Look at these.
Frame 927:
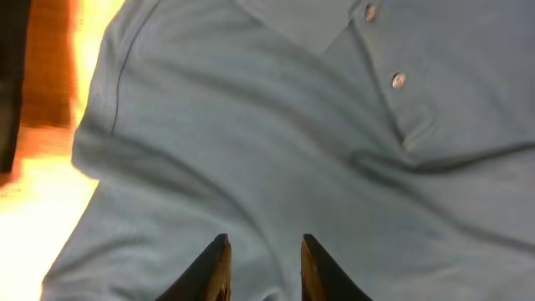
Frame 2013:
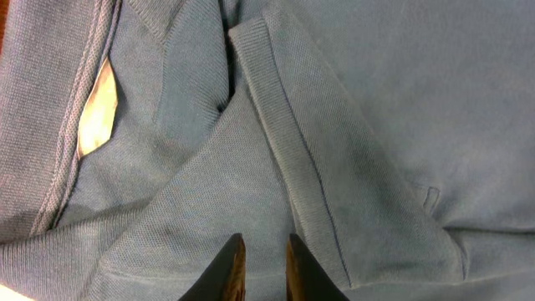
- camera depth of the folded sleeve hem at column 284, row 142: 5.9 inches
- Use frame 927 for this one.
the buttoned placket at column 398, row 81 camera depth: 9.3 inches
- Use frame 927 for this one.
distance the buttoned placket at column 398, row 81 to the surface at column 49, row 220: 12.0 inches
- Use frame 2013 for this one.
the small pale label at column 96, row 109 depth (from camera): 5.2 inches
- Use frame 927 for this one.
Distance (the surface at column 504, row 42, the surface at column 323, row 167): 8.1 inches
